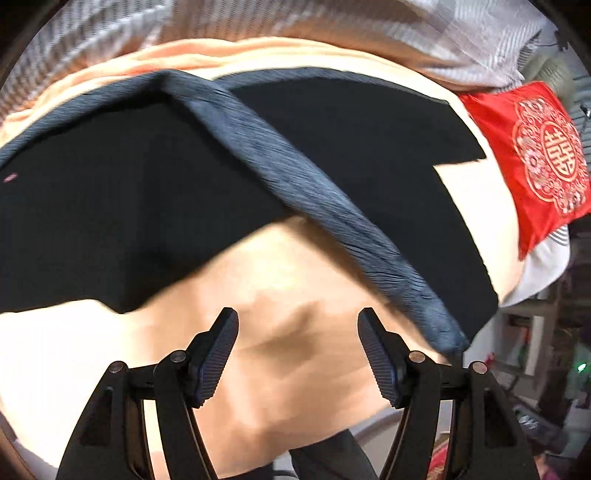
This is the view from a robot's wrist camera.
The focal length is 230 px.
The depth at the spot at pixel (125, 355) is 117 mm.
In this photo, of the spot at pixel (437, 232) and the spot at pixel (475, 233), the one closer to the camera is the spot at pixel (437, 232).
The camera's distance to the spot at pixel (207, 133) comes out to 167 mm.
